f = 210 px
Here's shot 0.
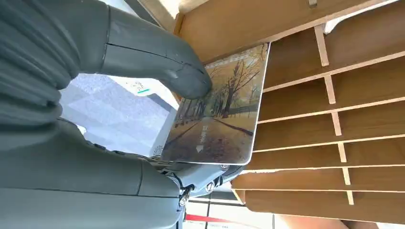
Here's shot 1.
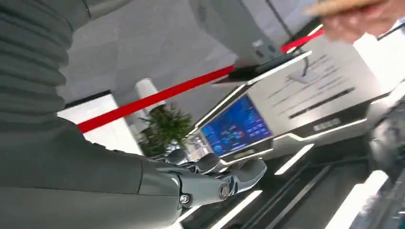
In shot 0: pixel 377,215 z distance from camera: 170 millimeters
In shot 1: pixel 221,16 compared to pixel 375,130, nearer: Pixel 221,16
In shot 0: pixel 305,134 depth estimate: 161 millimeters
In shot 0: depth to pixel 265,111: 163 millimeters
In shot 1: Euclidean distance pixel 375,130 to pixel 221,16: 2091 millimeters
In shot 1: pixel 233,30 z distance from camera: 1114 millimeters
